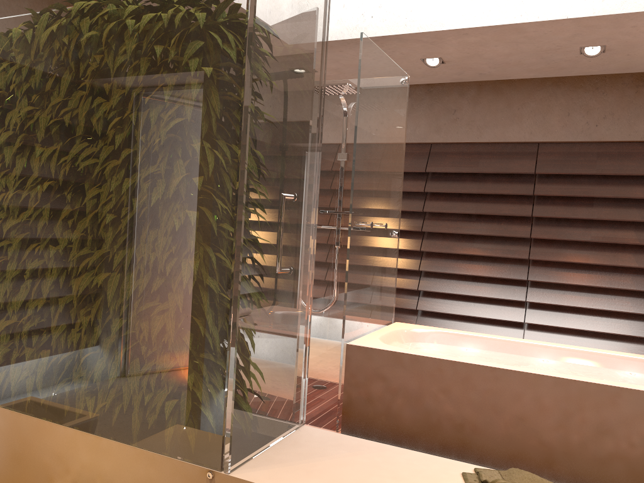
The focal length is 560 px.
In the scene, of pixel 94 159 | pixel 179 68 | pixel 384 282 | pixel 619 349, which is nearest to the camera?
pixel 179 68

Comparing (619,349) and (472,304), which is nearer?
(619,349)

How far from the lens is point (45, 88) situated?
140 cm

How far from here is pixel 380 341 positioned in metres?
3.29

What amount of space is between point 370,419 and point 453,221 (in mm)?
2723

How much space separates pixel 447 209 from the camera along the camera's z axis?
17.2ft

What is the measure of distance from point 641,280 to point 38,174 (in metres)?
4.65

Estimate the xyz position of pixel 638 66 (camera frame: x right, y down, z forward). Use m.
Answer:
(2.42, -1.34, 4.27)

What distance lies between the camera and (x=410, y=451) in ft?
4.44

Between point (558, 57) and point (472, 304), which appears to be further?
point (472, 304)

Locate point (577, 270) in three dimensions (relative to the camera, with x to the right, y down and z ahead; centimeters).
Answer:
(221, 25, 482)

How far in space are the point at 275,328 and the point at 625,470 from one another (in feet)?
6.75

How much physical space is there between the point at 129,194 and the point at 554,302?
4377 millimetres

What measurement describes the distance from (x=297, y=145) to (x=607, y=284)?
418 cm

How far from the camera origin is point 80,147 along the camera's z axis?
1352mm

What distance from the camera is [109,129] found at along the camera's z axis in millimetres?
1313

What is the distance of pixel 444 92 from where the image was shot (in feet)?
17.5

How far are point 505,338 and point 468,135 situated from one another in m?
2.37

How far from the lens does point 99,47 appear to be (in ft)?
4.35

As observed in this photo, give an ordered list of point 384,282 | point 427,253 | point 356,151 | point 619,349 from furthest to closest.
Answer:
1. point 427,253
2. point 619,349
3. point 384,282
4. point 356,151

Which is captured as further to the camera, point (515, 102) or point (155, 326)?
point (515, 102)

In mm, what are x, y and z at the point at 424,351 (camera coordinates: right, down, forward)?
(620, 665, 3382)

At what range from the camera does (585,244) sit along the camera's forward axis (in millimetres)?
4818
